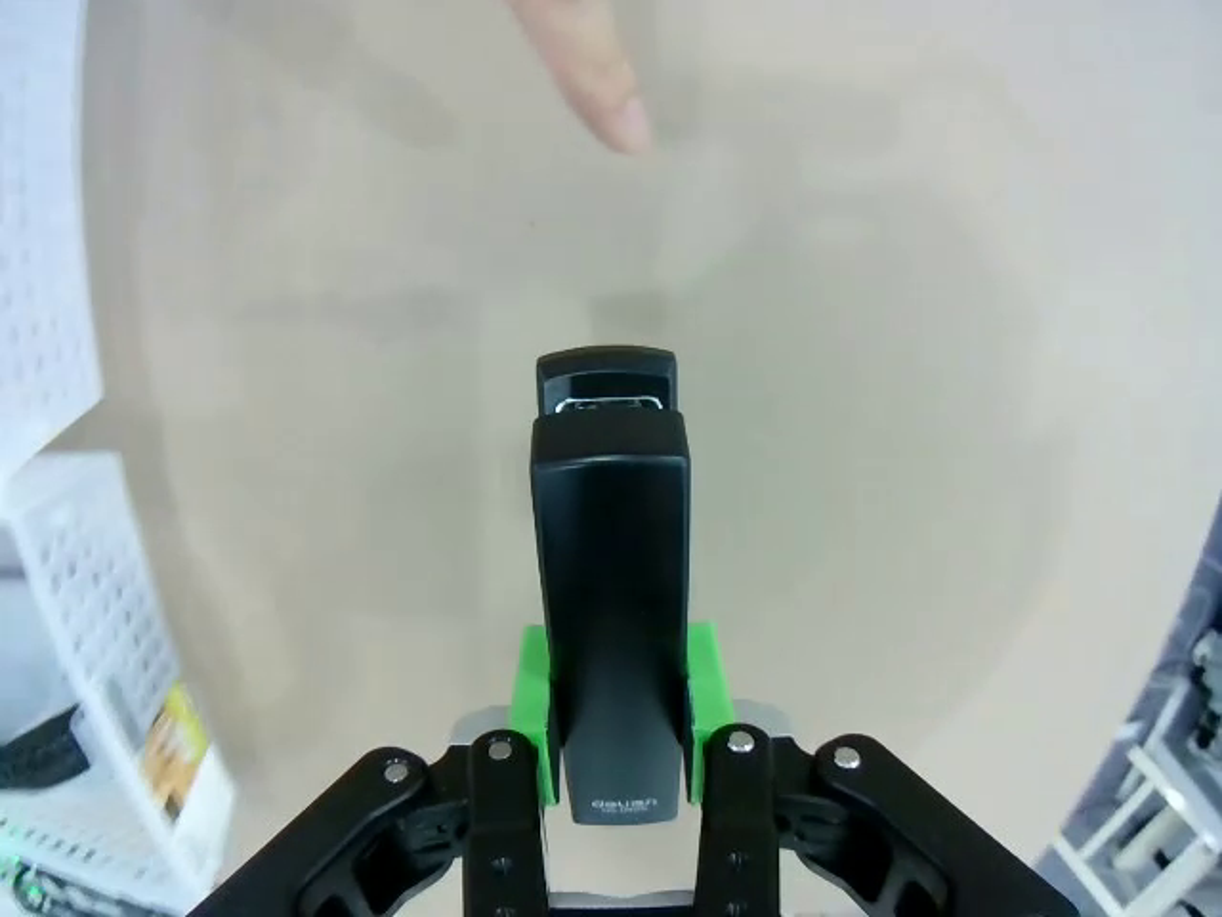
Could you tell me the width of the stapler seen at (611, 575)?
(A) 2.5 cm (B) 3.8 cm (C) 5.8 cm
(A) 2.5 cm

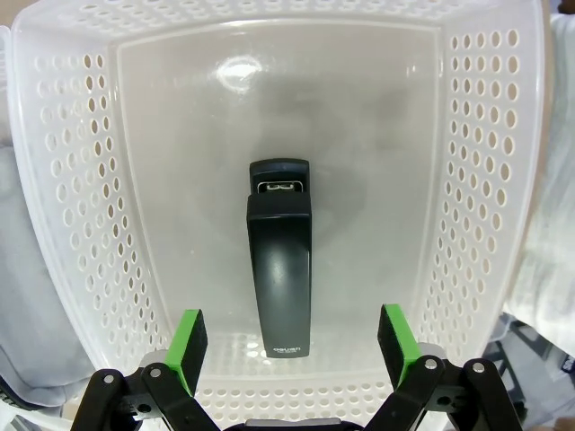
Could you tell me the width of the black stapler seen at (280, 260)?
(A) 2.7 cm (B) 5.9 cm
(A) 2.7 cm

